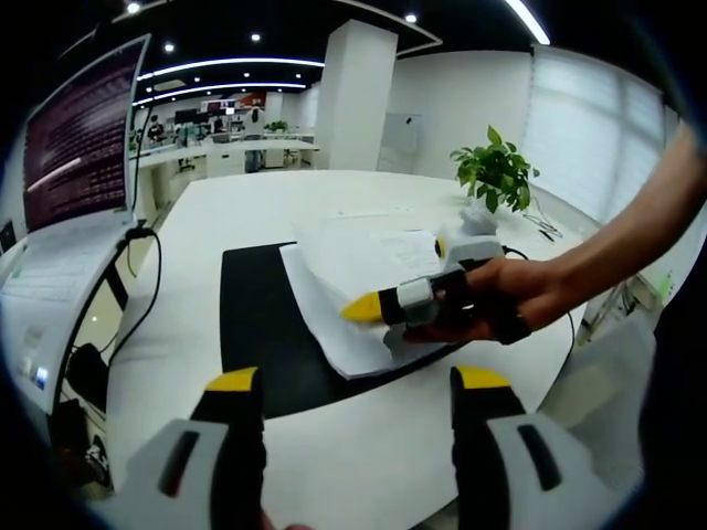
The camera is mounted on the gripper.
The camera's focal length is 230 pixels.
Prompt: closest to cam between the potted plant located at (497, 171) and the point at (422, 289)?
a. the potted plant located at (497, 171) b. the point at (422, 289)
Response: b. the point at (422, 289)

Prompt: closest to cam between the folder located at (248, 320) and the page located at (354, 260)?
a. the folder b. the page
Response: a. the folder

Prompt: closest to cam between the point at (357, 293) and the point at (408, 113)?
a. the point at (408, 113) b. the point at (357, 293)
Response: b. the point at (357, 293)

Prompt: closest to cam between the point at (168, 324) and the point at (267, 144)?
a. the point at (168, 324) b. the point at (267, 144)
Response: a. the point at (168, 324)

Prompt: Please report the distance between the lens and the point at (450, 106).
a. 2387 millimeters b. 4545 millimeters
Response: a. 2387 millimeters

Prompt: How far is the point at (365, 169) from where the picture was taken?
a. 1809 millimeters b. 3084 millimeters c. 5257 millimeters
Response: b. 3084 millimeters

